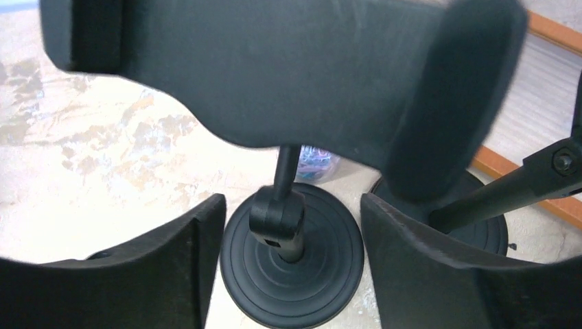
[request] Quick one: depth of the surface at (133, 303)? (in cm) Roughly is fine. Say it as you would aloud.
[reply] six centimetres
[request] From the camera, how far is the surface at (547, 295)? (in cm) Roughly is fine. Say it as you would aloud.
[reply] four centimetres
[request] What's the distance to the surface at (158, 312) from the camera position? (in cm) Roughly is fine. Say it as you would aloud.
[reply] eight centimetres
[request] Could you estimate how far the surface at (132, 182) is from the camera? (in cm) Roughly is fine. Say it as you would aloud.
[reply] twenty-six centimetres
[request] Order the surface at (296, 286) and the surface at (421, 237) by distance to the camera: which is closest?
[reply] the surface at (421, 237)
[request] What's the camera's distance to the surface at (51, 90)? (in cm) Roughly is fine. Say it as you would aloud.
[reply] thirty centimetres
